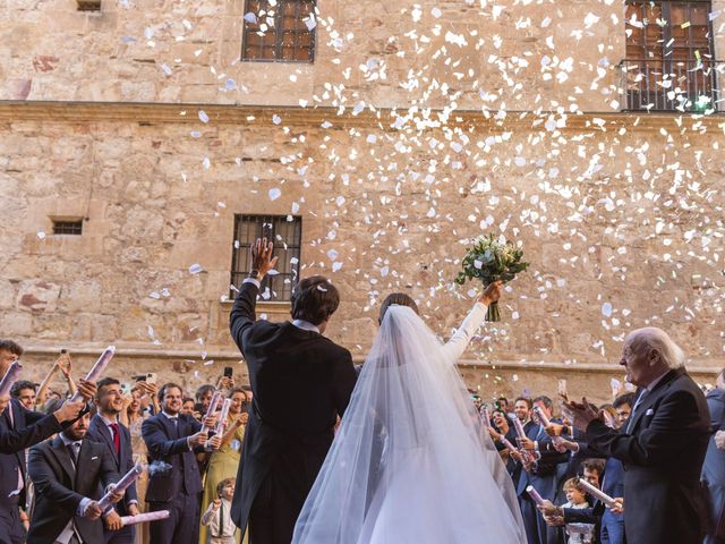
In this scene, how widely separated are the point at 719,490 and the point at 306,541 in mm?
3296

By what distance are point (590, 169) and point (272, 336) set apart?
955 cm

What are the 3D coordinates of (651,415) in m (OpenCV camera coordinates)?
(1.59, 0.79, 4.31)

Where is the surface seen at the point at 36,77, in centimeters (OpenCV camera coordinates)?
(-539, -321, 1299)

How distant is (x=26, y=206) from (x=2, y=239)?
639 millimetres

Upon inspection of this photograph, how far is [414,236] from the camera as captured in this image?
12.5 metres

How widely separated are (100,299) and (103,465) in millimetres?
6702

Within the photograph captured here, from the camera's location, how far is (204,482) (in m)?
8.52

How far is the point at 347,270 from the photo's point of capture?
40.8ft

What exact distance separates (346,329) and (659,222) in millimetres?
5205

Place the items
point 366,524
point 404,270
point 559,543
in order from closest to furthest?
point 366,524 < point 559,543 < point 404,270

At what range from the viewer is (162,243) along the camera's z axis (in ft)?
41.1

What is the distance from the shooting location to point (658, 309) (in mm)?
12109

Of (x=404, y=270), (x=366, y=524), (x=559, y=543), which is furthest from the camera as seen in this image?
(x=404, y=270)

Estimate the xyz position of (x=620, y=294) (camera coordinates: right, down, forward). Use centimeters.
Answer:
(400, 34, 1219)

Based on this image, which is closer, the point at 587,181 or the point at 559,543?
the point at 559,543

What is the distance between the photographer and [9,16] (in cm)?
1327

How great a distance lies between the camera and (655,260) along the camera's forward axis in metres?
12.3

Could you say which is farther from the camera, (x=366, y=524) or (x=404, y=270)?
(x=404, y=270)

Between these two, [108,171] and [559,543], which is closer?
[559,543]

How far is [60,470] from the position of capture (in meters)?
5.79

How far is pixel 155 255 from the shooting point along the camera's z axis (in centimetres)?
1249

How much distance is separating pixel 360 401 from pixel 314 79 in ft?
31.7
